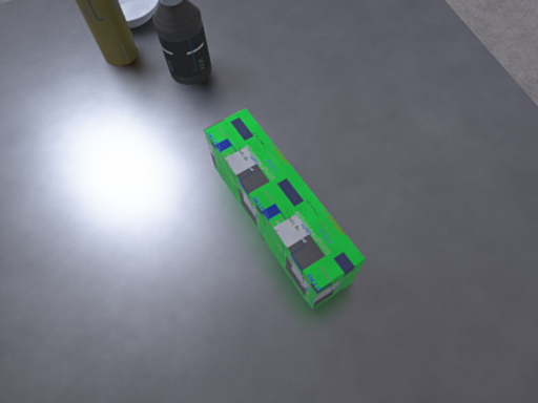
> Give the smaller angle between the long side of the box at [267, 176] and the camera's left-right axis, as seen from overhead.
57 deg
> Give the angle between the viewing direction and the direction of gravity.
27 deg
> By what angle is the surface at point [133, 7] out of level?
0 deg
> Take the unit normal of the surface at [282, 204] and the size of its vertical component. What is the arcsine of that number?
90 deg
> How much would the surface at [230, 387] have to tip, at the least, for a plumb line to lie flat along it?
90 deg
